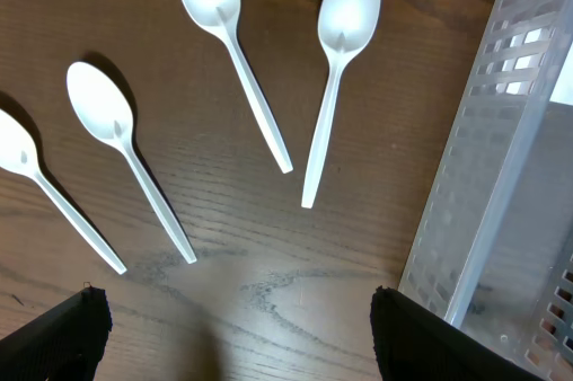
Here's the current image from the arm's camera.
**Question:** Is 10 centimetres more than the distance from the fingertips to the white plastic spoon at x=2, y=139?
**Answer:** No.

